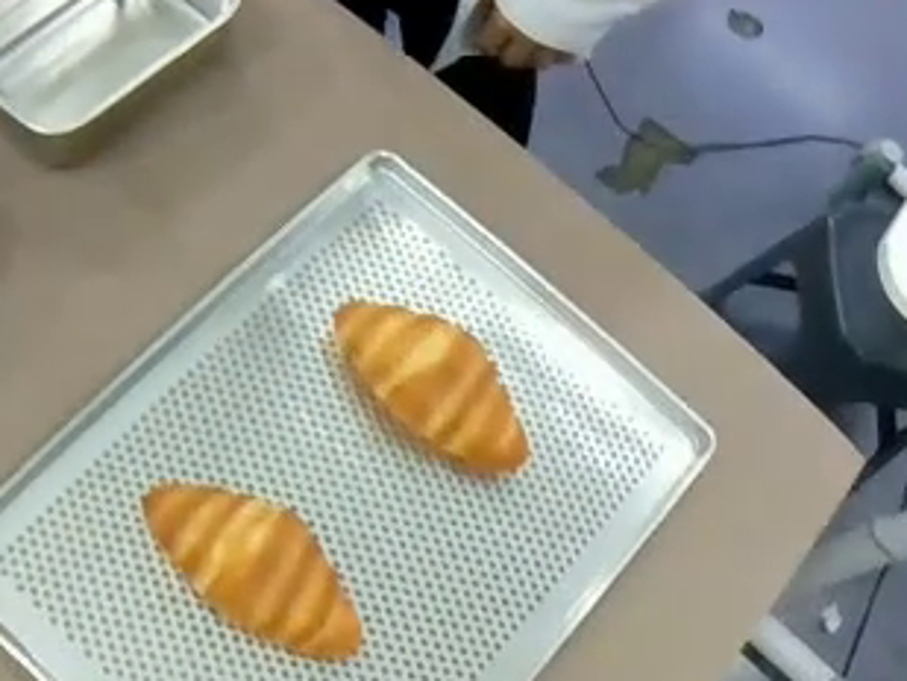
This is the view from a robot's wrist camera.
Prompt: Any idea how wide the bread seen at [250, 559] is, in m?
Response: Looks like 0.069 m.

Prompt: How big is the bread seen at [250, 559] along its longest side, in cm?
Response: I'd say 12.8 cm.

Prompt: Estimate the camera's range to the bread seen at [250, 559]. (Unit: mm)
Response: The camera is 576 mm from the bread seen at [250, 559].

